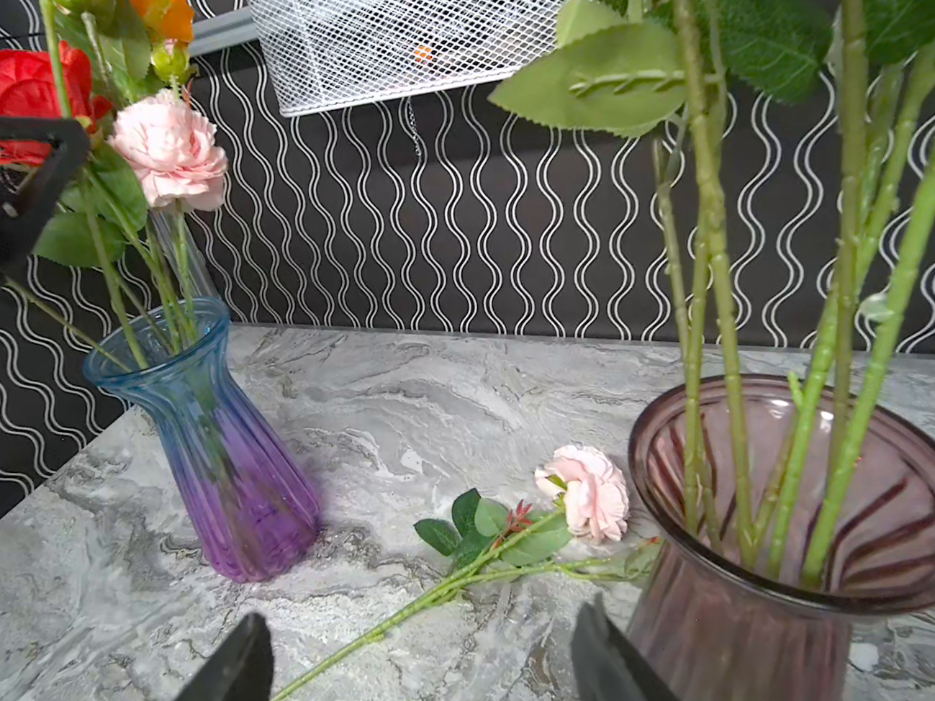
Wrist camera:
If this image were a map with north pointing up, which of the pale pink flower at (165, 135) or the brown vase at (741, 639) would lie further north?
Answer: the pale pink flower
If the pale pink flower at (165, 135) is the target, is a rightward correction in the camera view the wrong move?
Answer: yes
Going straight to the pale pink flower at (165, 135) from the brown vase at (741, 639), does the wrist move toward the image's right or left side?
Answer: left
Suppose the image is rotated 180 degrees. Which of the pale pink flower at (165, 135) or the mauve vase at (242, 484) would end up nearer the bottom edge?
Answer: the pale pink flower
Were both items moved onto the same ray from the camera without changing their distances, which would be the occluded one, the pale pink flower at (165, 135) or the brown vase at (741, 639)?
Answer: the pale pink flower
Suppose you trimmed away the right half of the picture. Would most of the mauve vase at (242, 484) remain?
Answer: yes
